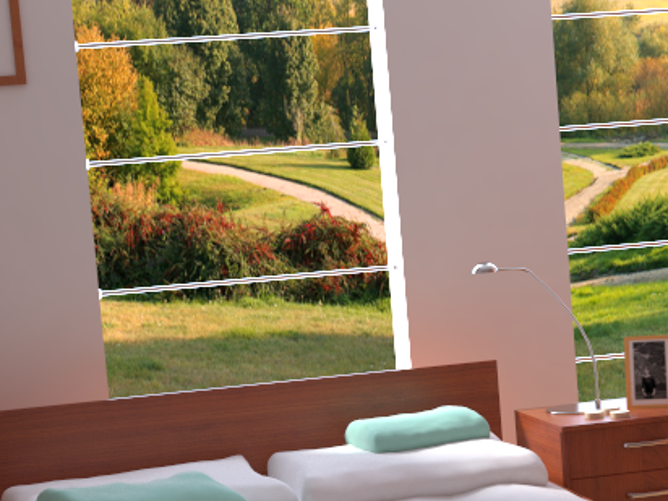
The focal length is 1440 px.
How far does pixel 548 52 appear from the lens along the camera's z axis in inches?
171

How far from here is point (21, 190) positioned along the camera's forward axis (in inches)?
159

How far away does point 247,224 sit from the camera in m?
6.26

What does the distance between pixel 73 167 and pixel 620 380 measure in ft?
10.3

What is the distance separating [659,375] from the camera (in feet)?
12.5

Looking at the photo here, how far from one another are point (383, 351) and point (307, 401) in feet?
7.97

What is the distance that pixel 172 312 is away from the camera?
6197 millimetres

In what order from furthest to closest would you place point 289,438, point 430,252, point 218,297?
point 218,297 > point 430,252 > point 289,438

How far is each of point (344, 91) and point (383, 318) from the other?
101 centimetres

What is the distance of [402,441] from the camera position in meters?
3.61

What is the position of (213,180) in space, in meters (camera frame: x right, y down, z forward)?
(-0.52, -0.30, 6.24)

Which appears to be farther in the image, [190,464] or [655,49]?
[655,49]

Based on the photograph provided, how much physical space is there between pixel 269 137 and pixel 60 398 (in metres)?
2.45

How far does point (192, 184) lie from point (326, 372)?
1.01m

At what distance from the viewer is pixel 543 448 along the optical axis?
3741 millimetres

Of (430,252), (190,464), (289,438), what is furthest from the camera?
(430,252)

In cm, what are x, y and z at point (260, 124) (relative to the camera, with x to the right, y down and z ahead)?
(-32, -55, 627)

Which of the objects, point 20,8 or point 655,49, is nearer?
point 20,8

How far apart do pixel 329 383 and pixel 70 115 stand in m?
1.05

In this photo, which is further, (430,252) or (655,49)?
(655,49)

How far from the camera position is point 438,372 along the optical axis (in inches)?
158

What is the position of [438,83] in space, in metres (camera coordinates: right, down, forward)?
(0.31, -0.49, 4.27)

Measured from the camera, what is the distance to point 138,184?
20.2 ft
